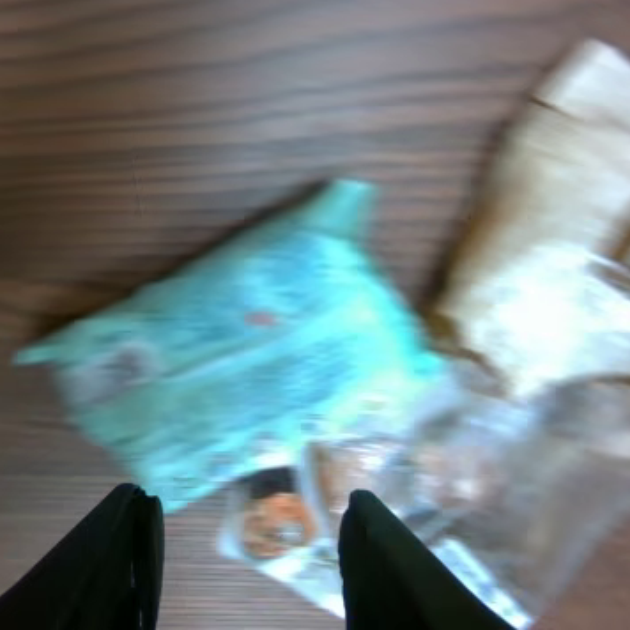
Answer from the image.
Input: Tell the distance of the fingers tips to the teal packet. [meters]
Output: ~0.097 m
